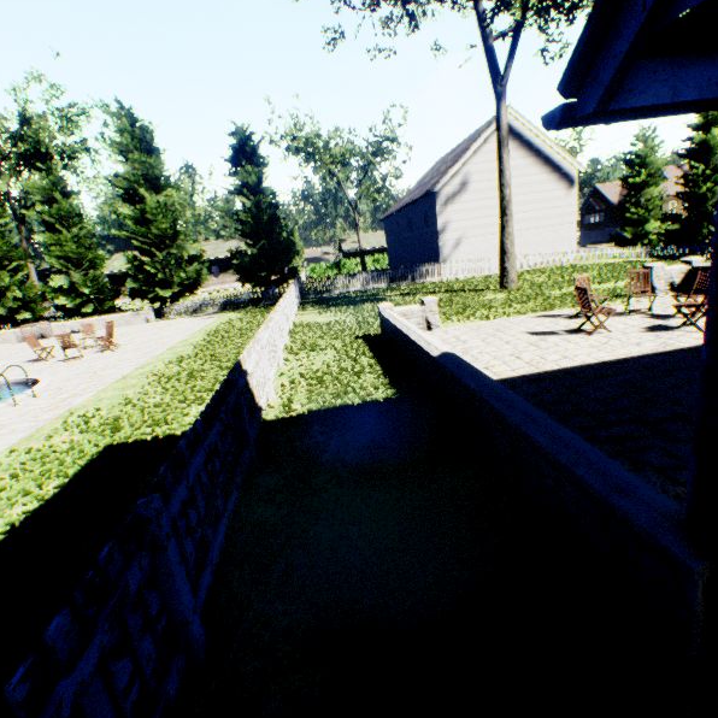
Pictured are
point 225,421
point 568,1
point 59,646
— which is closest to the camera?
point 59,646

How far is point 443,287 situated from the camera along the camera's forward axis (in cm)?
2250

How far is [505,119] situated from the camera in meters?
16.6

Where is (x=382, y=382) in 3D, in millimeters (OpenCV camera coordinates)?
(469, 471, 7695)

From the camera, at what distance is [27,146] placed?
36.7 m

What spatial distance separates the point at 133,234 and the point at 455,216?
22.6 metres

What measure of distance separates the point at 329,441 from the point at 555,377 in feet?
13.8

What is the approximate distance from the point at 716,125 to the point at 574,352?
31859mm

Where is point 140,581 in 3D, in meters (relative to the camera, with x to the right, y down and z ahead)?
(-1.22, 1.24, 2.16)

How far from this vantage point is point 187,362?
12.1 m

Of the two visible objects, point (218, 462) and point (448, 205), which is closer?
point (218, 462)

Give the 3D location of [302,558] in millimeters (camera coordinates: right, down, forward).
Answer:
(-520, 1852, 3580)

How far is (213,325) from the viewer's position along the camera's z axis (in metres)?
20.0

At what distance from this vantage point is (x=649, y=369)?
6641 millimetres

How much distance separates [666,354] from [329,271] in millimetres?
46048

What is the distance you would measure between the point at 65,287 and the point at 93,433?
24085 mm

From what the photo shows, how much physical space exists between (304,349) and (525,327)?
6362 millimetres

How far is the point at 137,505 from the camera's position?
2.35m

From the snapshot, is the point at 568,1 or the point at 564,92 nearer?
the point at 564,92

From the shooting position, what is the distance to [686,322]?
8.42 metres

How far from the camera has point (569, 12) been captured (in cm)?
1324

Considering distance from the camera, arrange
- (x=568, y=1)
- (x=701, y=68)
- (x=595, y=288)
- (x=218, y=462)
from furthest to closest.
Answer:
(x=595, y=288) > (x=568, y=1) > (x=218, y=462) > (x=701, y=68)
